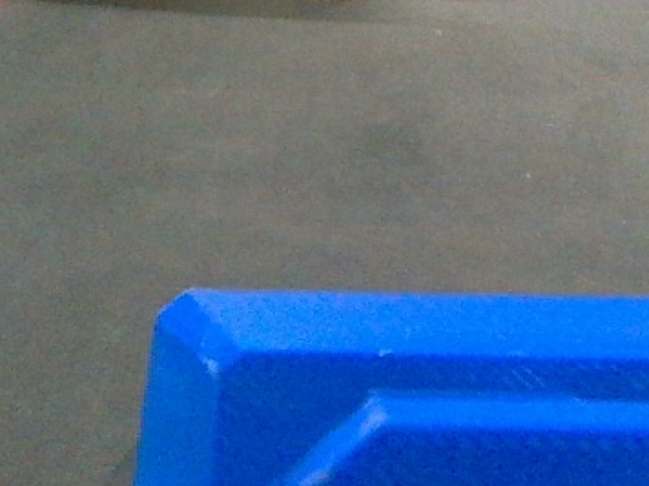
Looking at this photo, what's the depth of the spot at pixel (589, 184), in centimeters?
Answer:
65.4 cm
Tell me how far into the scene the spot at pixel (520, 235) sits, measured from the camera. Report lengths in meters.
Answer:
0.575 m
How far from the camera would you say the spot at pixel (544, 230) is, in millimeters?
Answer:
585 mm
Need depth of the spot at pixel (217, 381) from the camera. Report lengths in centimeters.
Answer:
7.7 cm
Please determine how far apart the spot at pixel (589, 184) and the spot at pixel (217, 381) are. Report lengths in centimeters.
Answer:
63.2 cm
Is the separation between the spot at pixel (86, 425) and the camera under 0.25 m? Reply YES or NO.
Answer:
NO
